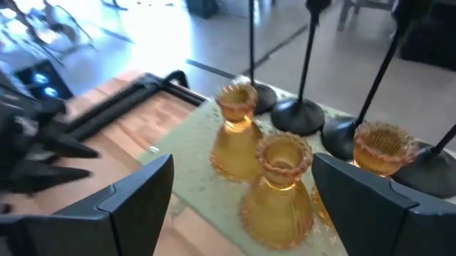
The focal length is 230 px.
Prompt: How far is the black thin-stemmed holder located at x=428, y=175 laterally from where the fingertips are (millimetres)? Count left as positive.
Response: -182

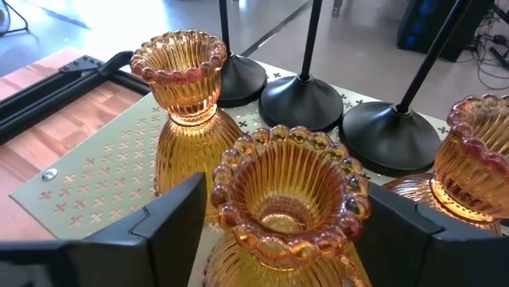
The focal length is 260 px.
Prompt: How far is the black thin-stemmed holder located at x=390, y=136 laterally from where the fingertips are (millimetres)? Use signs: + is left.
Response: -81

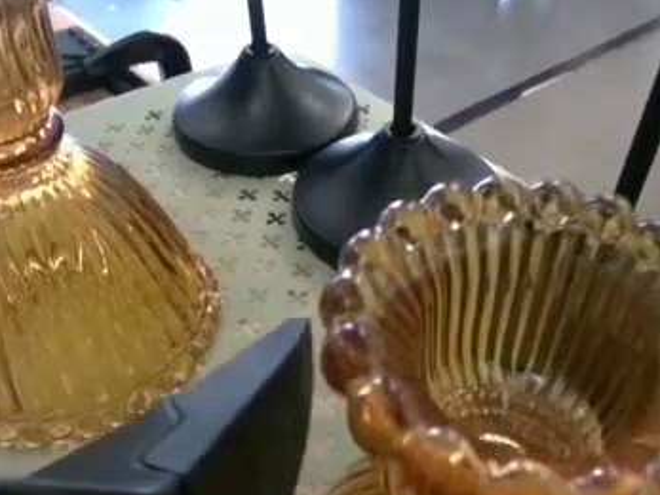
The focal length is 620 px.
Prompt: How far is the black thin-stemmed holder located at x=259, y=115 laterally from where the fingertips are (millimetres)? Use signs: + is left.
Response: +63

